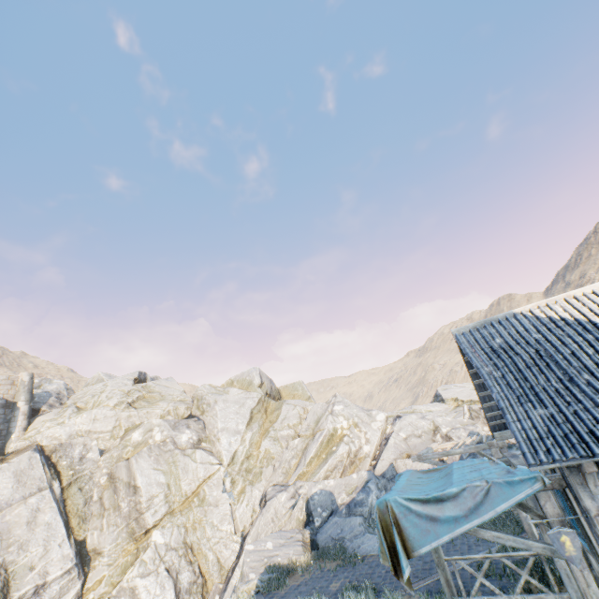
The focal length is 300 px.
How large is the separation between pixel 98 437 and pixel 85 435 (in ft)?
3.26

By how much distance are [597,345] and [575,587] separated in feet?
18.8

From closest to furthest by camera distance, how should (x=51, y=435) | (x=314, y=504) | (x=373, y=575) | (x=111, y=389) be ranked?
(x=373, y=575) < (x=314, y=504) < (x=51, y=435) < (x=111, y=389)

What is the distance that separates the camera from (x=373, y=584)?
369 inches

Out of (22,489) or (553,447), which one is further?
(22,489)

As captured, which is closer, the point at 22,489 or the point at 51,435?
the point at 22,489

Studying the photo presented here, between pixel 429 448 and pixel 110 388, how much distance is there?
28629mm

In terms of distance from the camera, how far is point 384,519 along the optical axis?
6.57 metres

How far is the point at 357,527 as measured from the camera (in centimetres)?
1376

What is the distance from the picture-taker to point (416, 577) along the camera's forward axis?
9570 mm

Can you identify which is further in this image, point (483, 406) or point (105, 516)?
point (105, 516)

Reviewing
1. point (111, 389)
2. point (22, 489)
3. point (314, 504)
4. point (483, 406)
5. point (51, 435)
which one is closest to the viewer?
point (483, 406)

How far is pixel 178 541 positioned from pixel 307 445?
10017 millimetres

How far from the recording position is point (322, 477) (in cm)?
1888

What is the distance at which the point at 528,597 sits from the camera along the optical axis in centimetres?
722

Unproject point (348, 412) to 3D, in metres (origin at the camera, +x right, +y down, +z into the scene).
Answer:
(3.79, 8.69, 23.08)

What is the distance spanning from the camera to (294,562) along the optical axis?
1262 cm

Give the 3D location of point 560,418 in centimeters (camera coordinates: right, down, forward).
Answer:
(466, 213, 536)

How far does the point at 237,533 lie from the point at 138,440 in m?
11.0

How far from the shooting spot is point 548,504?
555 centimetres

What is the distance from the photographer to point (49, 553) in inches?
723

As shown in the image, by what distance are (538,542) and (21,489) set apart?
28.5 m

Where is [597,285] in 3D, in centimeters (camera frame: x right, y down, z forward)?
(726, -33, 729)
